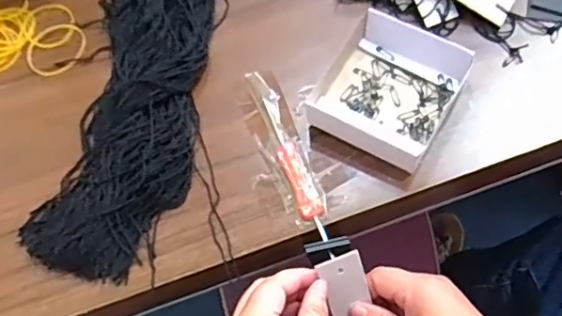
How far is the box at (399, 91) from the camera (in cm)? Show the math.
Edges: (419, 26), (356, 147)
True size ≈ 10.9 cm
Apparent size = √((419 - 356)² + (147 - 26)²) = 136 px
Focal length ≈ 550 px
Distance from the camera = focal length · true size / apparent size = 550 · 10.9 / 136 = 44.1 cm
